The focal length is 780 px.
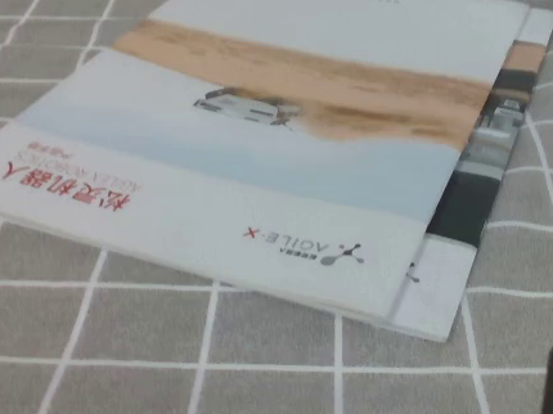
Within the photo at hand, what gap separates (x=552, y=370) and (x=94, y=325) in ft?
0.72

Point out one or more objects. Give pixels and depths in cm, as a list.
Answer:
- brochure (279, 136): 39.3 cm
- grey checked cloth (228, 406): 26.7 cm

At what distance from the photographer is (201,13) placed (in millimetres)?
511

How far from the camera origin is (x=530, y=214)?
1.124ft

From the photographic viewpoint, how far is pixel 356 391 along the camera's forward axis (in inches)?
10.62

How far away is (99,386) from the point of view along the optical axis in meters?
0.28

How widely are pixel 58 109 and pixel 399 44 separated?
20.0cm

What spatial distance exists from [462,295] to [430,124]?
0.404 feet

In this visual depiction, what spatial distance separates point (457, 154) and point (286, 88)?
0.11 meters

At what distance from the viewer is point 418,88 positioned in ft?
1.40

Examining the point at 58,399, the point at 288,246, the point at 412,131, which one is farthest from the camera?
the point at 412,131

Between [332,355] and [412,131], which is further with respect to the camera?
[412,131]

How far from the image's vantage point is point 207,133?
1.308 ft

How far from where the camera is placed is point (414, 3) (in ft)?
1.69

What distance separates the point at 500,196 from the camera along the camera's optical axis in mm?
353

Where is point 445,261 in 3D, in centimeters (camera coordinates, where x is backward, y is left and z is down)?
(-31.8, -7.0, 2.3)

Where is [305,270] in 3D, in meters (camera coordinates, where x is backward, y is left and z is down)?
(-0.316, -0.012, 0.026)

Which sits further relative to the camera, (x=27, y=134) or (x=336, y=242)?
(x=27, y=134)
